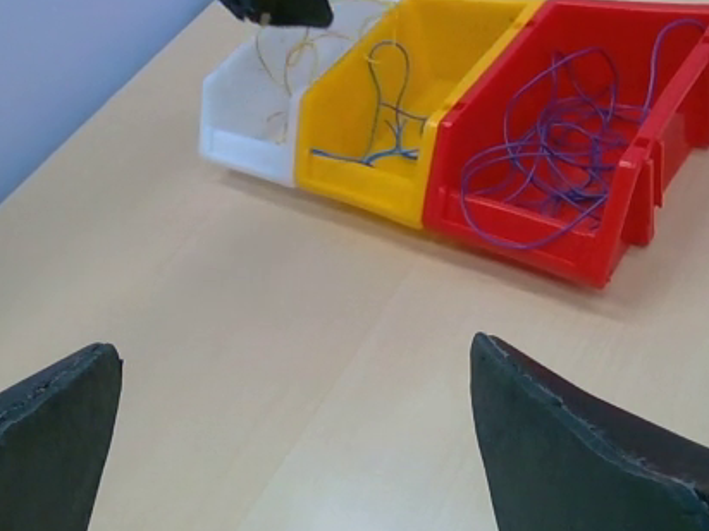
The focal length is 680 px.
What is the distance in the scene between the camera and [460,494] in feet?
1.12

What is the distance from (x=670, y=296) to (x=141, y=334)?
352 mm

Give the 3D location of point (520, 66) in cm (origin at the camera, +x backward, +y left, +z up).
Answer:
(-44.2, -10.6, 12.8)

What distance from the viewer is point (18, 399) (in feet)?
0.34

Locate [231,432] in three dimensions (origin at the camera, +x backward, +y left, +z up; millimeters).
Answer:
(-412, 75, -102)

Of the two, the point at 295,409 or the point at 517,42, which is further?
the point at 517,42

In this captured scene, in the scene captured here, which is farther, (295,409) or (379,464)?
(295,409)

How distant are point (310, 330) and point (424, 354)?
0.08 m

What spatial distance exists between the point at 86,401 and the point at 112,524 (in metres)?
0.32

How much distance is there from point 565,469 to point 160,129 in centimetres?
66.9

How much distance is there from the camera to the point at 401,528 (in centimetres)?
33.9

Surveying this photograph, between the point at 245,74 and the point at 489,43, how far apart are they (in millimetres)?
206

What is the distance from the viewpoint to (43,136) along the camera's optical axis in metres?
0.79

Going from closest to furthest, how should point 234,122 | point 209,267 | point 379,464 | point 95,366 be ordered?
point 95,366
point 379,464
point 209,267
point 234,122

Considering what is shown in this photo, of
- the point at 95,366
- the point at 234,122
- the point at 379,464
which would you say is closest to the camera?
the point at 95,366

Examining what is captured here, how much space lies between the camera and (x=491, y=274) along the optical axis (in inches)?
16.80

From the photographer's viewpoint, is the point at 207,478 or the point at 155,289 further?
the point at 155,289

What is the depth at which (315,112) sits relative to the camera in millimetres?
490

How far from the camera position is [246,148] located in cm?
53.9

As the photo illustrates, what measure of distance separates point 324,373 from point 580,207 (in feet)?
0.62

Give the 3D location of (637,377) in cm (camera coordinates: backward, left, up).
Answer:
(-35.2, -14.3, -5.7)

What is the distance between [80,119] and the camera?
82.3cm

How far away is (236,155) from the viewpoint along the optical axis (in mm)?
547
